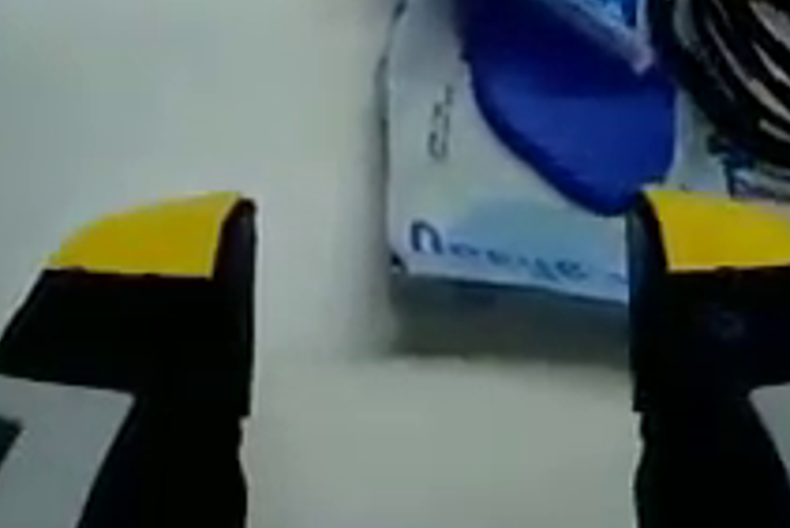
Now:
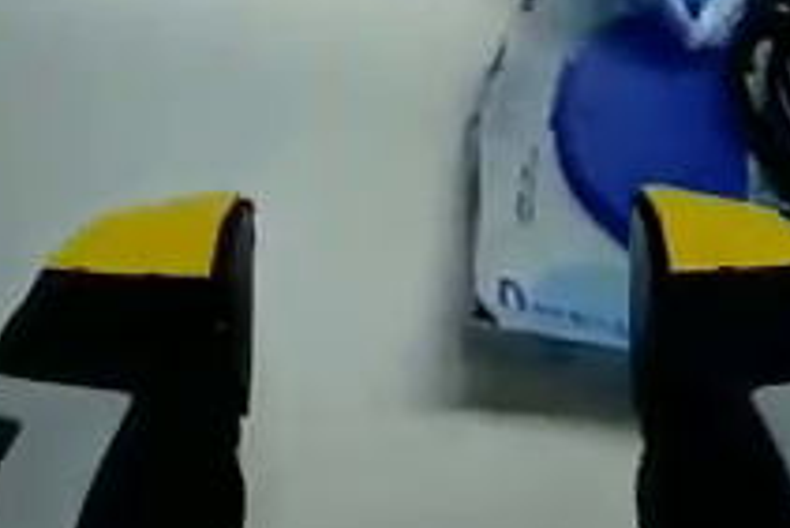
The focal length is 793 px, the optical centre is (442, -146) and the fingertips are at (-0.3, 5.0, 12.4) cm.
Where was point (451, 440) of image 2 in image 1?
[378, 389]
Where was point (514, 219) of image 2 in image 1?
[427, 158]
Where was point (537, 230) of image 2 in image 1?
[452, 168]
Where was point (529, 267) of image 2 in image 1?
[445, 207]
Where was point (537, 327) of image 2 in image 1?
[453, 271]
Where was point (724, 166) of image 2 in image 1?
[653, 102]
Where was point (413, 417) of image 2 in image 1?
[339, 368]
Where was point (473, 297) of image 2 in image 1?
[386, 242]
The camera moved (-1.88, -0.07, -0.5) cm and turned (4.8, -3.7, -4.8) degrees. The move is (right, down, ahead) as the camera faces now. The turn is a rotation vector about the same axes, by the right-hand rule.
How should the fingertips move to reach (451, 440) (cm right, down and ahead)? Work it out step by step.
Same point in image 1: (378, 389)
Lens distortion: too large to triangulate
Depth ≈ 15.6 cm
Right of the camera ≈ 0.2 cm
Down from the camera ≈ 14.4 cm
Offset = (right, down, depth) - fingertips = (0.2, 14.4, 15.6) - (-0.3, 5.0, 12.4) = (0.5, 9.4, 3.2) cm
Is that point where the fingertips would close? no
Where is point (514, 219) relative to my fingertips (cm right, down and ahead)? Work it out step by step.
Same point in image 1: (427, 158)
Lens distortion: too large to triangulate
Depth ≈ 20.2 cm
Right of the camera ≈ 2.0 cm
Down from the camera ≈ 10.1 cm
Offset = (right, down, depth) - fingertips = (2.0, 10.1, 20.2) - (-0.3, 5.0, 12.4) = (2.3, 5.1, 7.8) cm
Is that point where the fingertips would close? no
